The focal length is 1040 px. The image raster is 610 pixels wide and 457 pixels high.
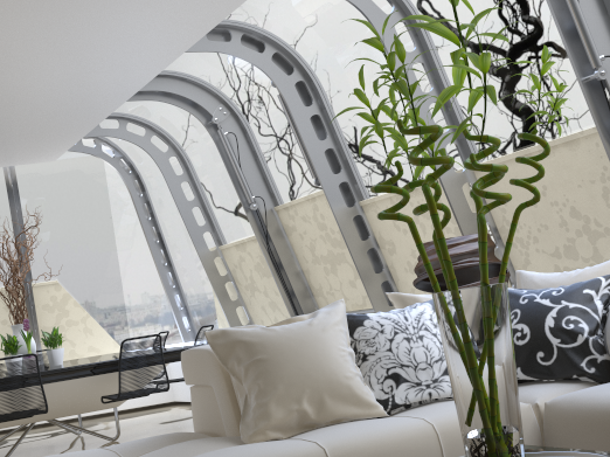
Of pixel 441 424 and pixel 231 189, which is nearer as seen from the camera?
pixel 441 424

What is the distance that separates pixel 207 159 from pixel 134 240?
93.1 inches

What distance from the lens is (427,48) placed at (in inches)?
281

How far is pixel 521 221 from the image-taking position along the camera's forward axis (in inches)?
273

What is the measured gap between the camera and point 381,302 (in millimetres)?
8525

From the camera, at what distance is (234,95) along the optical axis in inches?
377

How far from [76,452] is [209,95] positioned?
582 centimetres

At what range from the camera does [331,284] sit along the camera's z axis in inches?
373

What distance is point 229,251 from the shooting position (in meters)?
11.1

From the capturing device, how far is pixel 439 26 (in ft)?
9.43

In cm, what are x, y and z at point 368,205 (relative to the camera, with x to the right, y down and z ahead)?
(51, -19, 842)

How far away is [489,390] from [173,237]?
32.7ft

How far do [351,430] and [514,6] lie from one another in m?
3.48

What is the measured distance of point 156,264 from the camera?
12581 millimetres

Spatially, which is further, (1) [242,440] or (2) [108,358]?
(2) [108,358]

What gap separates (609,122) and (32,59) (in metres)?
3.82

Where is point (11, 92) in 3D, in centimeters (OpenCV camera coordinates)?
(-224, -103, 792)

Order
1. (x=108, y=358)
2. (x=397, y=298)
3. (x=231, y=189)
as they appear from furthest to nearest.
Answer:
(x=231, y=189), (x=108, y=358), (x=397, y=298)

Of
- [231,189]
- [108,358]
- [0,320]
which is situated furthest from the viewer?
[0,320]

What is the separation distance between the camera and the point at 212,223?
11.3 meters

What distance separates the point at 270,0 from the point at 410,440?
187 inches

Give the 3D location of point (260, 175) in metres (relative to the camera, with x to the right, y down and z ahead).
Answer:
(-0.43, -0.49, 9.81)

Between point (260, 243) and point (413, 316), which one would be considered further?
point (260, 243)
